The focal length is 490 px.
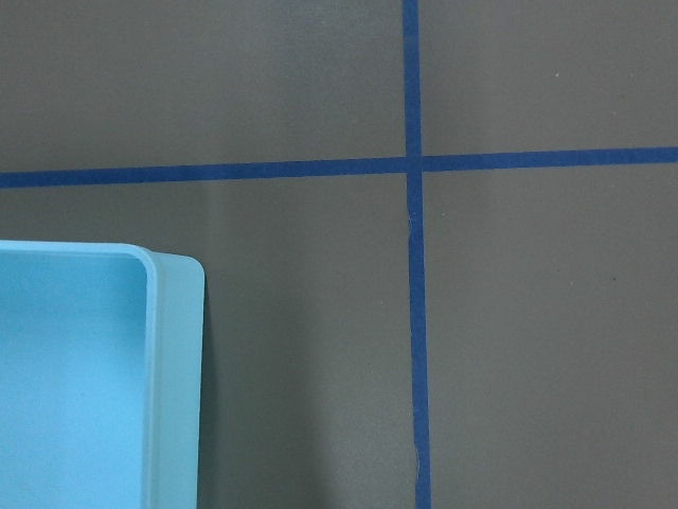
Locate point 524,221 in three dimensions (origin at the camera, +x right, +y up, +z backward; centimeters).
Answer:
(12.2, 2.1, -32.1)

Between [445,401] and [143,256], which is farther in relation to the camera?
[445,401]

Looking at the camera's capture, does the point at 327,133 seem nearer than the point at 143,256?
No

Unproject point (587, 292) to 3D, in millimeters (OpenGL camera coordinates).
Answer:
(163, -26, -320)

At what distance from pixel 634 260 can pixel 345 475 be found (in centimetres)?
23.7

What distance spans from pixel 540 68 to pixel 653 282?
0.520 feet

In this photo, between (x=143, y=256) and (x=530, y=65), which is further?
(x=530, y=65)

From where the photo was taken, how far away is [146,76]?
1.069 feet

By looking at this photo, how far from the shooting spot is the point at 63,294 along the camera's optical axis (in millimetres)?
327

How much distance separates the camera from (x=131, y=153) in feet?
1.071

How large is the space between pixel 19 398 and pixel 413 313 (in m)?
0.271

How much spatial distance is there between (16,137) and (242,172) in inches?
6.10

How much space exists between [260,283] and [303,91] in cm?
13.0

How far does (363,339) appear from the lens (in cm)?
32.5

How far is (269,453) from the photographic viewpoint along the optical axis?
327 mm

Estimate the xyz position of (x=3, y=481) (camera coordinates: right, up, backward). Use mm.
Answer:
(-228, -156, -329)

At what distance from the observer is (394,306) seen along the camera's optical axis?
1.062ft

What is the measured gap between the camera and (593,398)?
1.055 ft

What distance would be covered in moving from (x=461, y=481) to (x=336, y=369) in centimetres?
11.2

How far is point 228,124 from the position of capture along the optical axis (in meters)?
0.325

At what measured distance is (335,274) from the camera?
0.324 m
